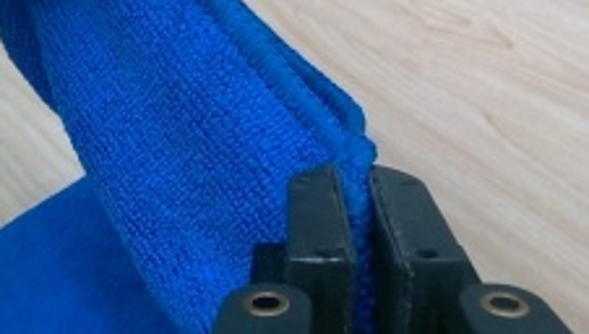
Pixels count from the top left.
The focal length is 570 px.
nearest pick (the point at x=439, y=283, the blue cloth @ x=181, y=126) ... The point at x=439, y=283.
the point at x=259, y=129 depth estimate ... 104mm.
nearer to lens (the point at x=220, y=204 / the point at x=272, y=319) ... The point at x=272, y=319.
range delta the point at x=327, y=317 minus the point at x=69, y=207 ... -150mm.
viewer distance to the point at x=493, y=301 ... 70mm.
